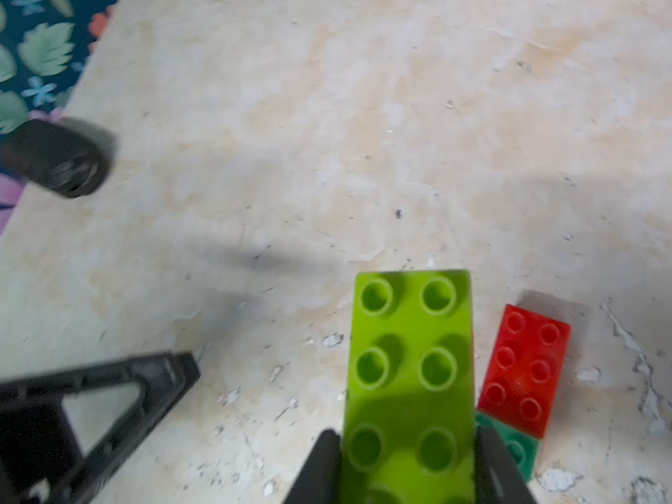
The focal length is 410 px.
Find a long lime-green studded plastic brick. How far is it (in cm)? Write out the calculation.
Position in the image: (408, 492)
Opposite edges: (343, 430), (473, 430)
Size in the image = 473 - 343 = 130 px
Physical size: about 2.7 cm
Depth = focal length * physical size / size in the image = 410 * 2.7 / 130 = 8.5 cm
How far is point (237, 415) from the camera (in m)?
0.26
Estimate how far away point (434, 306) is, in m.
0.10
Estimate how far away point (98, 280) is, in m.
0.36
